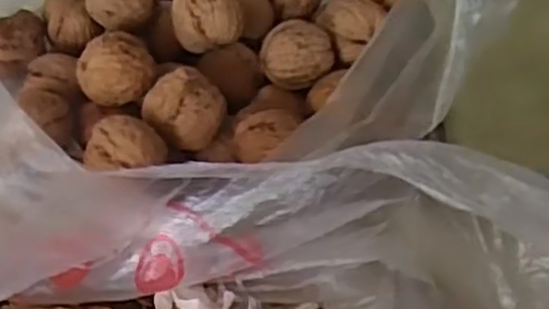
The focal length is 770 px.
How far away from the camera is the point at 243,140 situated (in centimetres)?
36.7

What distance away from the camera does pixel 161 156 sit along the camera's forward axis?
34.8 centimetres

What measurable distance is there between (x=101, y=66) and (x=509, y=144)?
22.5cm

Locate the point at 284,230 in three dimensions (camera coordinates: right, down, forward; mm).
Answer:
(3, 31, 315)

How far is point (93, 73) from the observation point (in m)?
0.367

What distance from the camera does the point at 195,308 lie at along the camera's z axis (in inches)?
13.27

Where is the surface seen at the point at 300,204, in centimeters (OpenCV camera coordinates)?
(0.9, 1.8, 28.6)

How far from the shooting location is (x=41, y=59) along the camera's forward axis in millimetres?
399

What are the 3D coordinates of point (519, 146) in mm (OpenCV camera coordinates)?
(132, -5, 437)

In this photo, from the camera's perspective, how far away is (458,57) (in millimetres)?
327

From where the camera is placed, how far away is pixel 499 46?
0.461 m

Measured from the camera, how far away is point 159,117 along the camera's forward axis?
1.193ft

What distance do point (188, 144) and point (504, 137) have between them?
18.1cm

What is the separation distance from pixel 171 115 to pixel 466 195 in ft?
0.541

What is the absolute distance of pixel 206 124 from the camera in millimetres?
369
